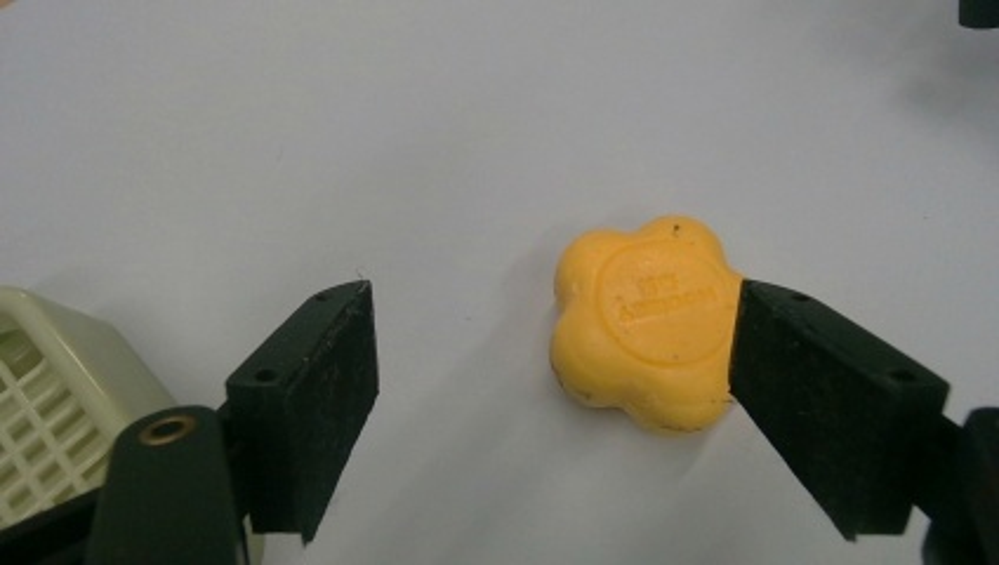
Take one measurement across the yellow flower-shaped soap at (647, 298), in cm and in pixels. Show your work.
True size: about 5.8 cm
Edge pixels: (638, 421), (653, 221)
Size in the image = sqrt((653 - 638)^2 + (421 - 221)^2) = 201 px
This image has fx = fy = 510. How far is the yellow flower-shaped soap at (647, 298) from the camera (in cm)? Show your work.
Depth = focal length * true size / size in the image = 510 * 5.8 / 201 = 14.7 cm
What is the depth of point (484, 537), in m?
0.148
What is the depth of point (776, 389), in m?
0.085
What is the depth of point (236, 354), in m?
0.177
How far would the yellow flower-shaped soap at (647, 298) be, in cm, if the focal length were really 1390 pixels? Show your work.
Depth = focal length * true size / size in the image = 1390 * 5.8 / 201 = 40.1 cm
